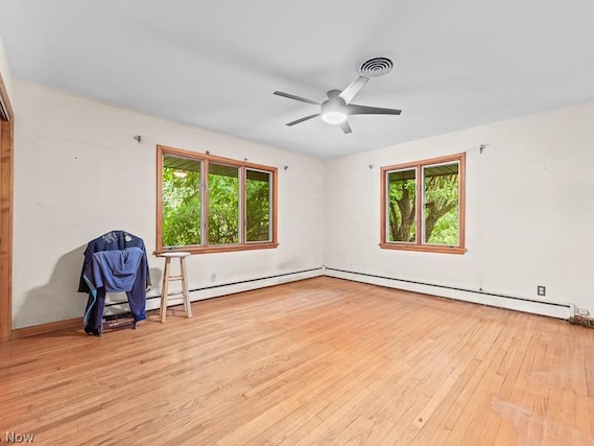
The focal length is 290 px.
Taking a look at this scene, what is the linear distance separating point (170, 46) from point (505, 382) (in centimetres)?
361

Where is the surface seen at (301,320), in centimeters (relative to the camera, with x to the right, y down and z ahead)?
(6, 115, 341)

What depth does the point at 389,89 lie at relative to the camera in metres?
2.95

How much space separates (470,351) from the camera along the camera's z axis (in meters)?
2.54

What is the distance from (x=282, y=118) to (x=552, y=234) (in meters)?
3.65

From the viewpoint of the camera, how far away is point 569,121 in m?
3.28

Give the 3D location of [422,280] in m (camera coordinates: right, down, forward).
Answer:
(2.04, 0.93, 4.61)

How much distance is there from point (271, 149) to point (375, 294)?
3087 mm

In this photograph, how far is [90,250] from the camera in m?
3.07

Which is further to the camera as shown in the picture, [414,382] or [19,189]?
[19,189]

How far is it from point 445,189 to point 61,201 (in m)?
5.06

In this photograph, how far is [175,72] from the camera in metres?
2.75

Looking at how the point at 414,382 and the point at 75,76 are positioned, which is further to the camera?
the point at 75,76

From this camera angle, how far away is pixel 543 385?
1986 millimetres

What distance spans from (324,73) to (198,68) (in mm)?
1146

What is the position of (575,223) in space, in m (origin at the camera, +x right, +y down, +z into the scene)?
(3.22, 0.00, 3.23)

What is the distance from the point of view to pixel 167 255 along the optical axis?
355 centimetres

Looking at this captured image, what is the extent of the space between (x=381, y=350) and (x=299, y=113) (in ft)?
9.33

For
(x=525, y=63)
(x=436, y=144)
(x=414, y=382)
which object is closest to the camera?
(x=414, y=382)

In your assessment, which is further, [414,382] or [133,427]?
[414,382]

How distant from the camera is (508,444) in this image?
1.46 metres

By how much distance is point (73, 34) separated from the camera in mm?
2248

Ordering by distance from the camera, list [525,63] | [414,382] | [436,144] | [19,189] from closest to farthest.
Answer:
[414,382]
[525,63]
[19,189]
[436,144]
